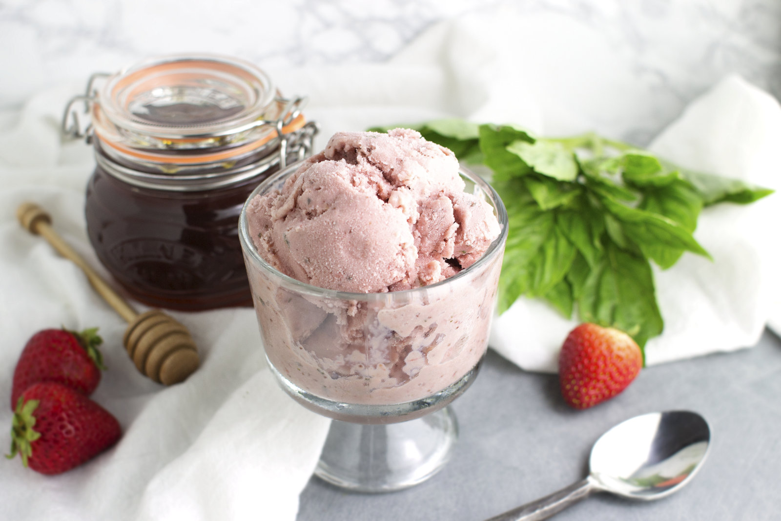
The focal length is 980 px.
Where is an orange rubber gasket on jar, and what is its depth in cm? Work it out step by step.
Position in the image: (201, 157)
Endpoints: (101, 144), (304, 123)
Span in the image = sqrt((304 - 101)^2 + (144 - 123)^2) = 204 px
Real span ≈ 8.6 cm
Depth = focal length * real span / span in the image = 980 * 8.6 / 204 = 41.3 cm
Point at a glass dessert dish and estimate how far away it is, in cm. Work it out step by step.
Position in the image: (377, 356)
Endpoints: (295, 164), (415, 483)
Span in the image = sqrt((415 - 295)^2 + (483 - 164)^2) = 341 px
Real span ≈ 11.8 cm
Depth = focal length * real span / span in the image = 980 * 11.8 / 341 = 33.9 cm
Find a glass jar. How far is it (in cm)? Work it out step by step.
Position in the image: (182, 173)
Endpoints: (154, 304), (205, 55)
Span in the image = sqrt((205 - 154)^2 + (304 - 55)^2) = 254 px
Real span ≈ 11.0 cm
Depth = focal length * real span / span in the image = 980 * 11.0 / 254 = 42.4 cm
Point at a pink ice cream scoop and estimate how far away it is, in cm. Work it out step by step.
Position in the image: (373, 215)
Endpoints: (249, 224), (490, 208)
Span in the image = sqrt((490 - 249)^2 + (224 - 208)^2) = 242 px
Real span ≈ 8.2 cm
Depth = focal length * real span / span in the image = 980 * 8.2 / 242 = 33.2 cm
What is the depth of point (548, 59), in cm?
60.1
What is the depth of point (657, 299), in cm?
45.9
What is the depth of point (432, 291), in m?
0.317
